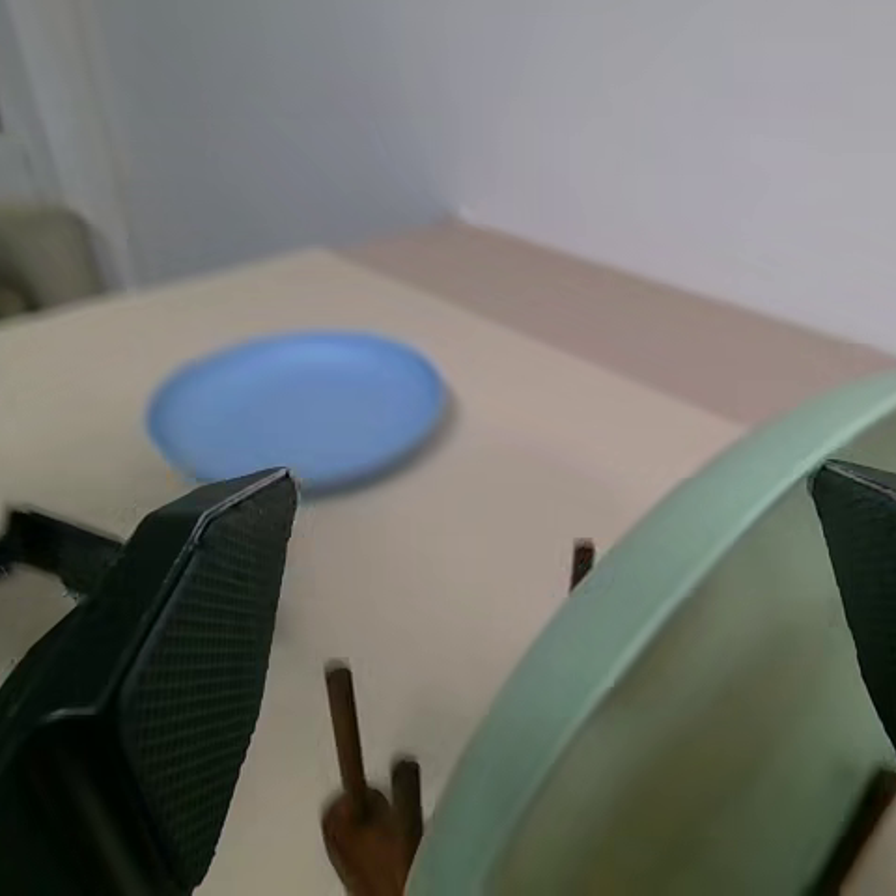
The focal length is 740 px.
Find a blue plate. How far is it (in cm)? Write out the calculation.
Position in the image: (226, 415)
Opposite edges: (148, 412), (443, 412)
Apparent size = 443 - 148 = 295 px
True size ≈ 18.7 cm
Distance from the camera = focal length × true size / apparent size = 740 × 18.7 / 295 = 46.9 cm
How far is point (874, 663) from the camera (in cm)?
8.6
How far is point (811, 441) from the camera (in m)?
0.101
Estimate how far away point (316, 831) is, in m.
0.260
